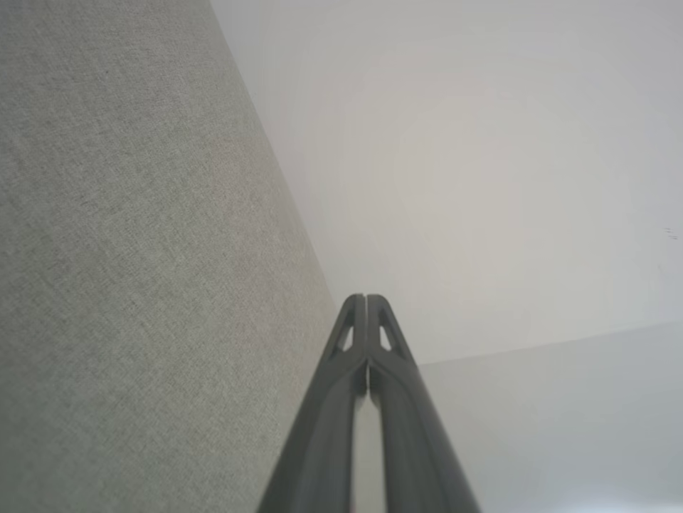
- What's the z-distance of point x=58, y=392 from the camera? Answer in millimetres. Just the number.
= 152
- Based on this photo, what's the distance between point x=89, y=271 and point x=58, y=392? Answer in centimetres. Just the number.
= 5.5
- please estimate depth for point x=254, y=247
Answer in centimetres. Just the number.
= 32.4
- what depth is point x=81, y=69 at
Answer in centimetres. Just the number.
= 19.3
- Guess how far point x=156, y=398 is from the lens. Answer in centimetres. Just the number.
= 19.4
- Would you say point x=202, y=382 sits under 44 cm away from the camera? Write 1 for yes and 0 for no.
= 1
